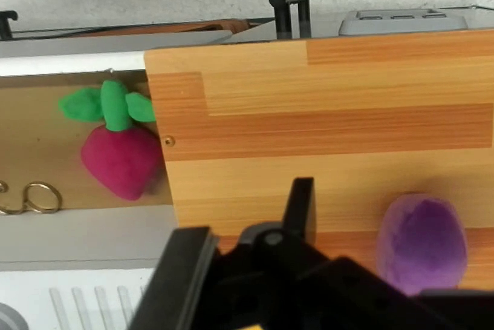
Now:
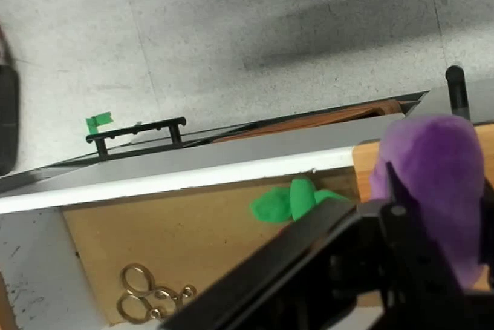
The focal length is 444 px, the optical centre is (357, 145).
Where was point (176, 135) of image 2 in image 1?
[6, 31]
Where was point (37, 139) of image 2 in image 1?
out of view
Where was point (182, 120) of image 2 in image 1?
[13, 15]
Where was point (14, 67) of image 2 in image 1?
out of view
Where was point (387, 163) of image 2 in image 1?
moved
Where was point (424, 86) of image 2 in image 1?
hidden
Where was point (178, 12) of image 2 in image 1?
out of view
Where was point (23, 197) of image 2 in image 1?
out of view
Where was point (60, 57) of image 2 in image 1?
out of view
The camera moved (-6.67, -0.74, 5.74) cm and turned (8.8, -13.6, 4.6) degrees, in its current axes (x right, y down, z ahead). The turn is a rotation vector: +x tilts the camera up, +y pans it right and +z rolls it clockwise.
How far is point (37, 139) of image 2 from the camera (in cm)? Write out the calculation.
Match in image 1: out of view, so can't triangulate
Depth ~ 107.6 cm
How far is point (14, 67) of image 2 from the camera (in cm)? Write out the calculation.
Match in image 1: out of view, so can't triangulate
Depth ~ 104.8 cm
